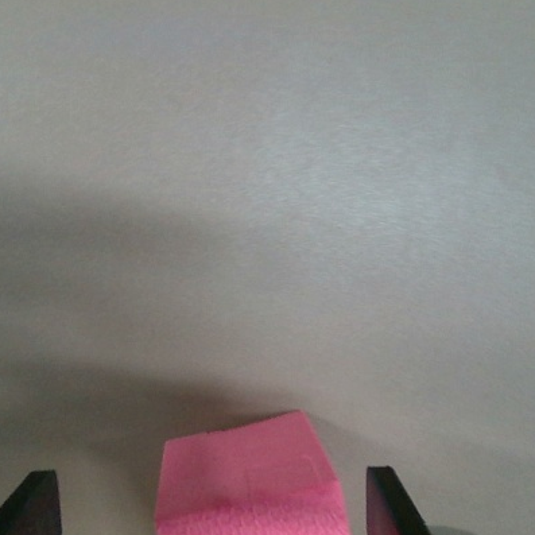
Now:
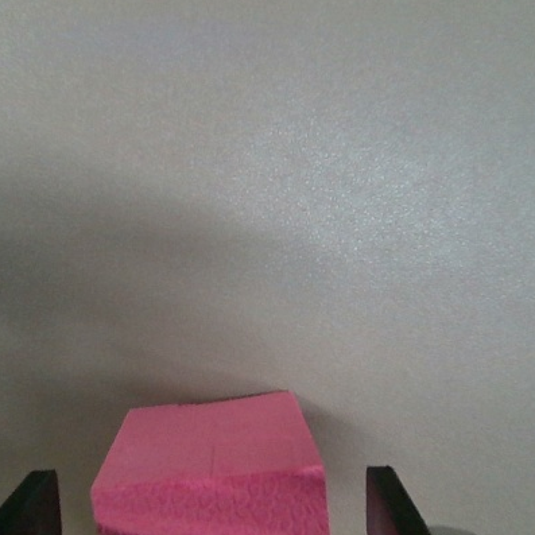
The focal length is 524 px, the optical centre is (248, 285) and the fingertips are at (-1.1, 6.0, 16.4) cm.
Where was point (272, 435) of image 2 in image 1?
[292, 455]
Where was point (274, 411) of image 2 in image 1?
[291, 432]
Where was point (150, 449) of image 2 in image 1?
[191, 476]
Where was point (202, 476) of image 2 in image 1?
[239, 498]
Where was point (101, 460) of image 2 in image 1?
[154, 489]
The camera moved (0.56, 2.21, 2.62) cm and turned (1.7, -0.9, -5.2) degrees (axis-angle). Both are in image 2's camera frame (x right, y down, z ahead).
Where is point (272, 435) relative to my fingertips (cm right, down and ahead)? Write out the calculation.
Same point in image 1: (292, 455)
Lens distortion: small
With the camera's turn undone = (292, 455) rotated by (-1.7, 0.9, 5.2) degrees = (284, 476)
Parallax in y = 476 − 435 = 41 px
Pixels from centre = 476 − 285 = 191 px
Depth = (focal length × move down − pixels from centre × move ahead) ÷ parallax = (524 × 2.21 − 191 × 2.62) ÷ 41 = (1158.04 − 500.42) ÷ 41 = 657.62 ÷ 41 = 16.0 cm
Right of the camera = (x − centre x) × depth ÷ focal length = (272 − 248) × 16.0 ÷ 524 = 0.7 cm
Down from the camera = (y − centre y) × depth ÷ focal length = (435 − 285) × 16.0 ÷ 524 = 4.6 cm
Offset = (right, down, depth) − fingertips = (0.7, 4.6, 16.0) − (-1.1, 6.0, 16.4) = (1.8, -1.4, -0.4) cm
Would the fingertips close on that exact spot? maybe
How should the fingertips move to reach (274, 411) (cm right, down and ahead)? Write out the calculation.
Same point in image 1: (291, 432)
Lens distortion: small
With the camera's turn undone = (291, 432) rotated by (-1.7, 0.9, 5.2) degrees = (285, 453)
Parallax in y = 453 − 411 = 42 px
Pixels from centre = 453 − 285 = 168 px
Depth = (focal length × move down − pixels from centre × move ahead) ÷ parallax = (524 × 2.21 − 168 × 2.62) ÷ 42 = (1158.04 − 440.16) ÷ 42 = 717.88 ÷ 42 = 17.1 cm
Right of the camera = (x − centre x) × depth ÷ focal length = (274 − 248) × 17.1 ÷ 524 = 0.8 cm
Down from the camera = (y − centre y) × depth ÷ focal length = (411 − 285) × 17.1 ÷ 524 = 4.1 cm
Offset = (right, down, depth) − fingertips = (0.8, 4.1, 17.1) − (-1.1, 6.0, 16.4) = (1.9, -1.9, 0.7) cm
Would the fingertips close on that exact spot? maybe
